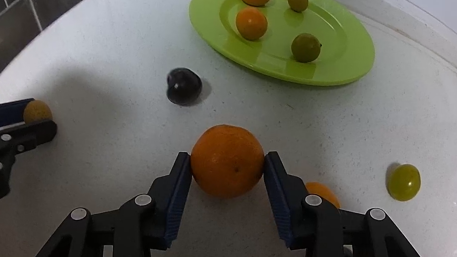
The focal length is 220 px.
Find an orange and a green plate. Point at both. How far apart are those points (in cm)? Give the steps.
Orange: at (227, 158), depth ≈ 10.5 cm
Green plate: at (346, 58), depth ≈ 20.5 cm
Offset across the image ≈ 14.1 cm
Depth offset = 20.5 − 10.5 = 10.0 cm
Straight-line distance = √(offset across the image² + depth offset²) = √(14.1² + 10.0²) = 17.3 cm
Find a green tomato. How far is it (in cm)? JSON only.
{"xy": [404, 183], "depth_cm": 11.6}
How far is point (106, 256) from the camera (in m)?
0.093
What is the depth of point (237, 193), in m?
0.108
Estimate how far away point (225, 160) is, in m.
0.105
